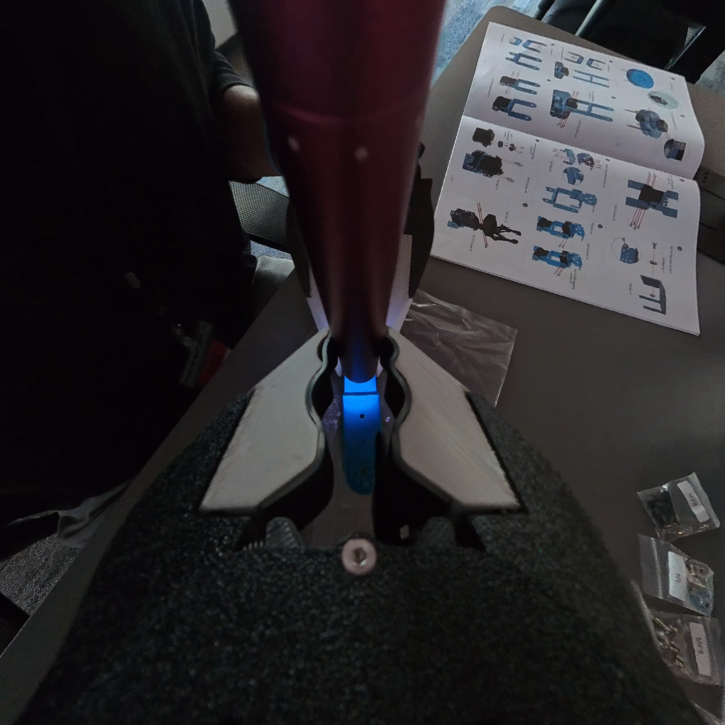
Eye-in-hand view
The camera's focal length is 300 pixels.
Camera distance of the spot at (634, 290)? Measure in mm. 314
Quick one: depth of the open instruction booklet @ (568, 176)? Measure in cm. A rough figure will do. 35
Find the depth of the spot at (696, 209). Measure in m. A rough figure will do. 0.35
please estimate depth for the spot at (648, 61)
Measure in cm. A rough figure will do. 102
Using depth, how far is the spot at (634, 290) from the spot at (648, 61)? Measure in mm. 1356
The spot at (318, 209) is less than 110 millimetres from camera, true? yep
